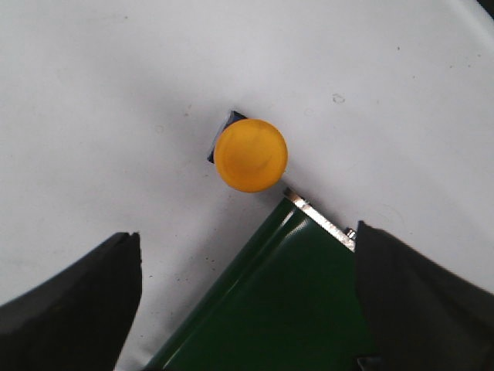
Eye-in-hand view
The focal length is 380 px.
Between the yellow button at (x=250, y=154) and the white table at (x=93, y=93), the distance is 12.3 centimetres.
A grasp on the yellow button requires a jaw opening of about 4.0 centimetres.
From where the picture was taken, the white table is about 24.7 centimetres away.
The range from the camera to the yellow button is 19.2 centimetres.
